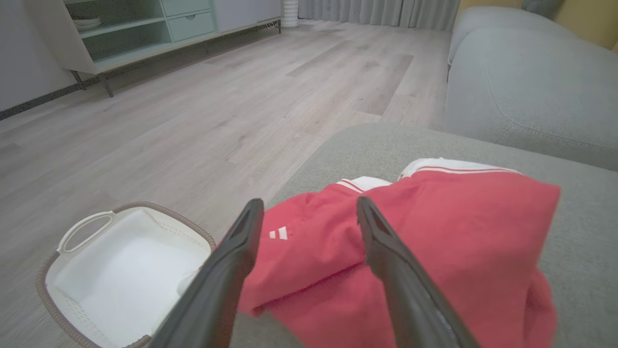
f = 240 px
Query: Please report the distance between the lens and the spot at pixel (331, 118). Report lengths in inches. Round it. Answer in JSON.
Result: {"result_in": 44}
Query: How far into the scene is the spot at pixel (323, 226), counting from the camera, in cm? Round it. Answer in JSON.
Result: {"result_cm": 12}
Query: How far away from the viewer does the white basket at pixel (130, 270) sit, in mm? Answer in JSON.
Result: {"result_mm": 480}
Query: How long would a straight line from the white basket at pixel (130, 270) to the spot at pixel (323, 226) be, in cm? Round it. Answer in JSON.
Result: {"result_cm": 54}
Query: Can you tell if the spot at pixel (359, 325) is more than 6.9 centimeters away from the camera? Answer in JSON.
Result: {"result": true}
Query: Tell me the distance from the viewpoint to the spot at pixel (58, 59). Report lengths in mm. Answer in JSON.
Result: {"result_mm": 1308}
